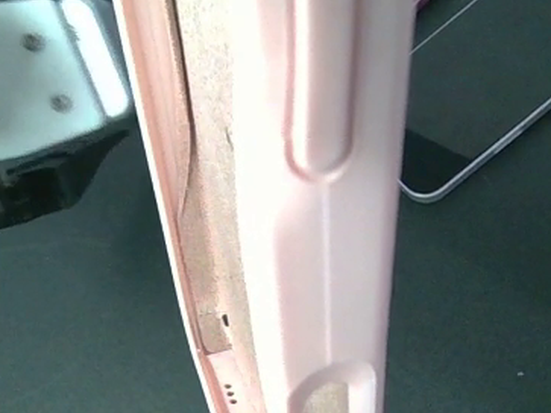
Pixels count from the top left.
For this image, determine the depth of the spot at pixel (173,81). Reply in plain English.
The spot at pixel (173,81) has a depth from the camera of 6.1 in.
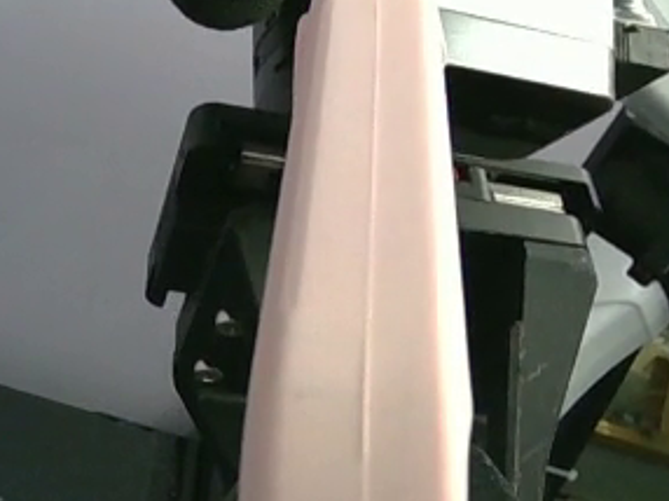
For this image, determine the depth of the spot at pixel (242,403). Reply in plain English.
The spot at pixel (242,403) has a depth from the camera of 8.6 in.
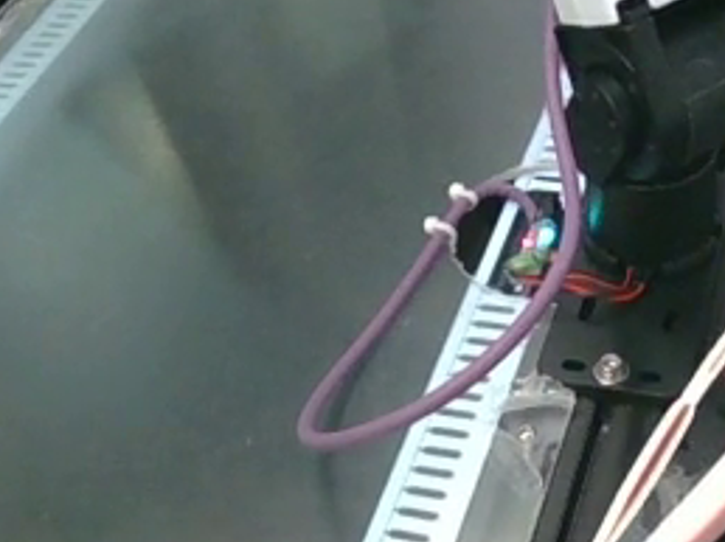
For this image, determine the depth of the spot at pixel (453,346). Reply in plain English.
The spot at pixel (453,346) has a depth from the camera of 20.9 in.
